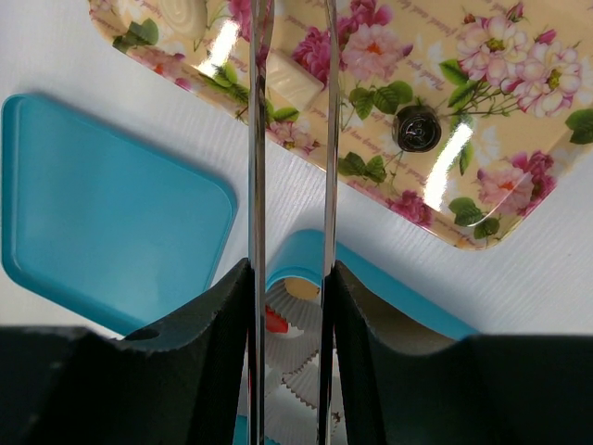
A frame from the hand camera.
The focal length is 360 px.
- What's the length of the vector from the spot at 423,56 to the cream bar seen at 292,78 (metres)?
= 0.076
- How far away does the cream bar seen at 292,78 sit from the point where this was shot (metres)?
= 0.210
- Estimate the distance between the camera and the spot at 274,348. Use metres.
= 0.297
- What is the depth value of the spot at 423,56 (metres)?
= 0.205
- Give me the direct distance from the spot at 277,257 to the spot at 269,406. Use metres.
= 0.164
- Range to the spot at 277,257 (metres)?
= 0.254
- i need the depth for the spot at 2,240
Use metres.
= 0.321
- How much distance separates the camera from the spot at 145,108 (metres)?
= 0.253
